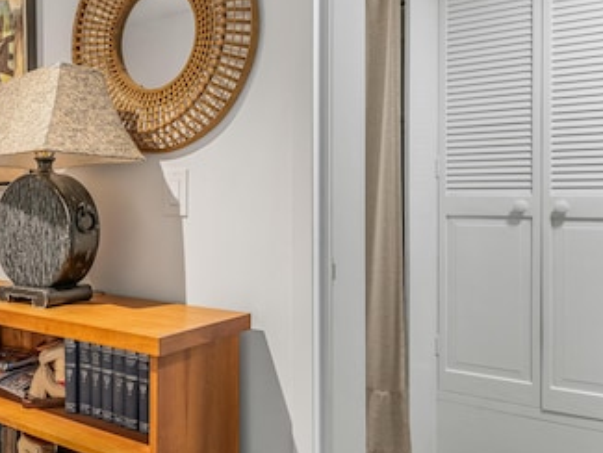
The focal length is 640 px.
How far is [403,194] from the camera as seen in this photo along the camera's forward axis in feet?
8.90

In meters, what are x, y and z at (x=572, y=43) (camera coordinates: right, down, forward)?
(1.07, -0.73, 2.72)

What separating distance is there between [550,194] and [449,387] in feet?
3.12

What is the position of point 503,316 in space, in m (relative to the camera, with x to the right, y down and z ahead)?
(0.85, 0.39, 2.87)

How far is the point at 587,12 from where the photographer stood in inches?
106

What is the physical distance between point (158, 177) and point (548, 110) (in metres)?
1.74

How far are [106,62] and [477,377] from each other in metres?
2.08

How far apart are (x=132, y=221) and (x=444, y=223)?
1.60 metres

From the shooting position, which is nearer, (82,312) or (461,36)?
(82,312)

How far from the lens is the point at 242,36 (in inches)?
63.7

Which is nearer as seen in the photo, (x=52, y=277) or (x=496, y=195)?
(x=52, y=277)

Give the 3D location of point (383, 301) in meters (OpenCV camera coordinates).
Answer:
(0.33, 0.31, 2.70)

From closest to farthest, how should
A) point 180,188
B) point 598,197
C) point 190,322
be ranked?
1. point 190,322
2. point 180,188
3. point 598,197

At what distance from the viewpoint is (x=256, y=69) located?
1.62 meters

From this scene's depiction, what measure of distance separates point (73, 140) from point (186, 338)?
573mm

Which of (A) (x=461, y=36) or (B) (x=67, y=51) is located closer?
(B) (x=67, y=51)

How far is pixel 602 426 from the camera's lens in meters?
2.68

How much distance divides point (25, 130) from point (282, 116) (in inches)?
25.7

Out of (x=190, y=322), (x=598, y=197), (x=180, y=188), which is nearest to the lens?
(x=190, y=322)

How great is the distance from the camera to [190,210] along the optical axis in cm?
174

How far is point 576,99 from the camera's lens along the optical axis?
8.91 feet

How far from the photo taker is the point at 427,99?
289cm

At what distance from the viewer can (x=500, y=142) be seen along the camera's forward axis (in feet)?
9.42
